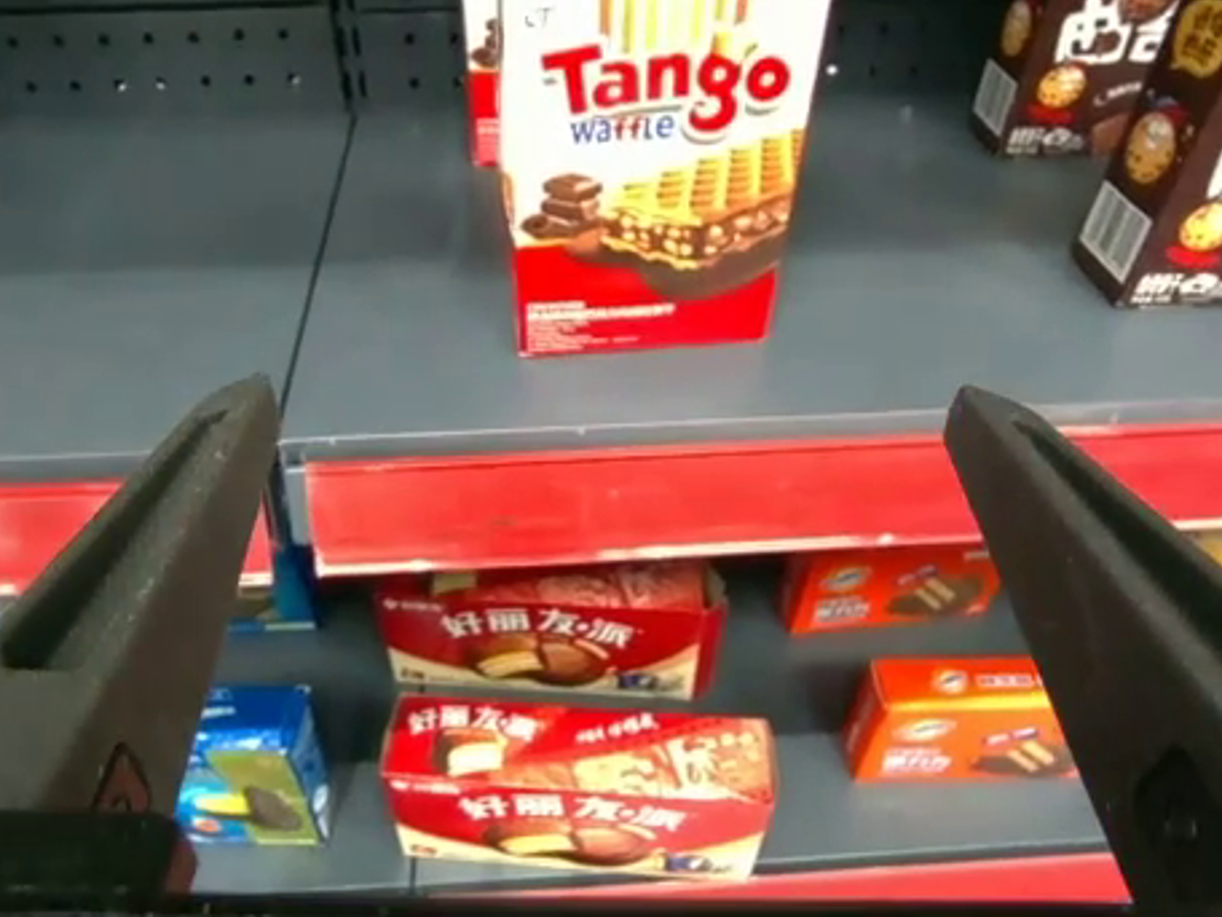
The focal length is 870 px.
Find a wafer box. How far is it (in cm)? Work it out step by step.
Location: (660, 138)
Edge pixels: (497, 154), (802, 154)
Apparent size = 802 − 497 = 305 px
Physical size ≈ 10.0 cm
Distance from the camera = focal length × physical size / apparent size = 870 × 10.0 / 305 = 28.5 cm
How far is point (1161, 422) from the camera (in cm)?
30.3
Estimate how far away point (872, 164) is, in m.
0.439
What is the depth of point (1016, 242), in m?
0.383
